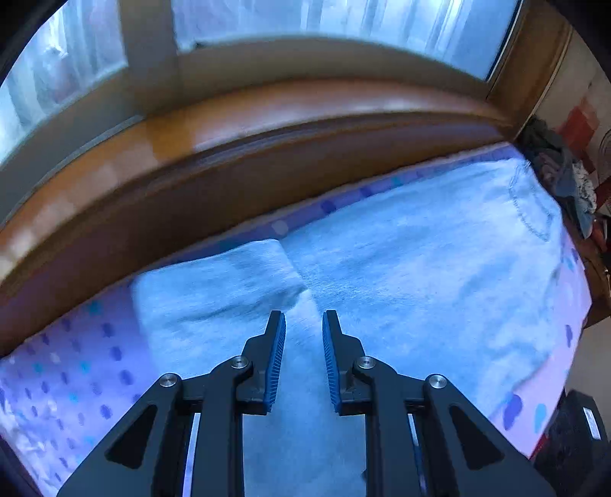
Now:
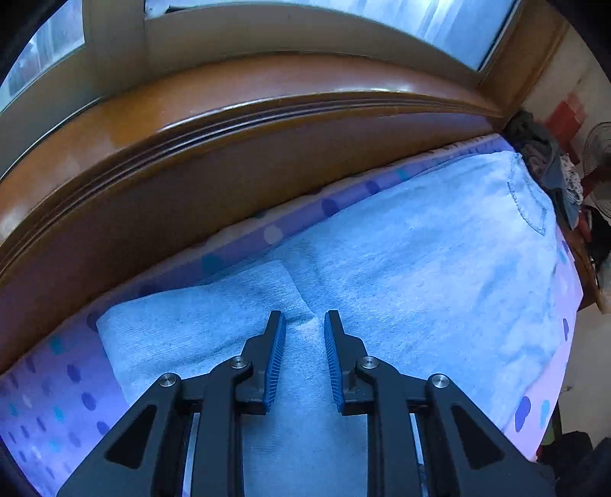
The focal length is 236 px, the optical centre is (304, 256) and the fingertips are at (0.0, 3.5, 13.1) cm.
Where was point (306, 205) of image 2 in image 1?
[310, 205]
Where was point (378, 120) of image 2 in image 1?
[378, 135]
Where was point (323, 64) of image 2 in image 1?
[334, 87]
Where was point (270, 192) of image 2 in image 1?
[280, 195]
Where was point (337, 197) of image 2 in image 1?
[335, 199]
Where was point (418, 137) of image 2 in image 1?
[419, 148]
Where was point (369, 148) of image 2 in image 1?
[370, 158]
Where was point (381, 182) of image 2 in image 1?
[375, 188]
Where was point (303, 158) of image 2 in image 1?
[311, 167]
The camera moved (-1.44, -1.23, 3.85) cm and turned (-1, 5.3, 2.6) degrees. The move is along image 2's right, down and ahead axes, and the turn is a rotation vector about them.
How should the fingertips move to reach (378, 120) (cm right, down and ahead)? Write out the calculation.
Match in image 1: (378, 135)
Lens distortion: too large to triangulate
Depth: about 14.9 cm
Right of the camera: about 5.5 cm
Down from the camera: about -10.2 cm
Offset = (right, down, depth) - fingertips = (5.5, -10.2, 14.9) - (0.0, 3.5, 13.1) = (5.5, -13.7, 1.8) cm
Would closing now pinch that exact spot? no
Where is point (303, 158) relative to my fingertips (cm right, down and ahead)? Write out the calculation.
Match in image 1: (311, 167)
Lens distortion: small
Corrected for the turn = (311, 167) rotated by (1, -5.3, -2.6) degrees = (285, 162)
Shift in x = 285 - 303 = -18 px
Pixels from centre = 285 - 304 = -19 px
Depth = (focal length * move right - pixels from centre * move ahead) / shift = (236 * (-1.44) - (-19) * 3.85) / (-18) = (-339.84 - (-73.15)) / (-18) = -266.69 / (-18) = 14.8 cm
Right of the camera: about -0.1 cm
Down from the camera: about -6.6 cm
Offset = (right, down, depth) - fingertips = (-0.1, -6.6, 14.8) - (0.0, 3.5, 13.1) = (-0.1, -10.1, 1.7) cm
Would closing now pinch that exact spot? no
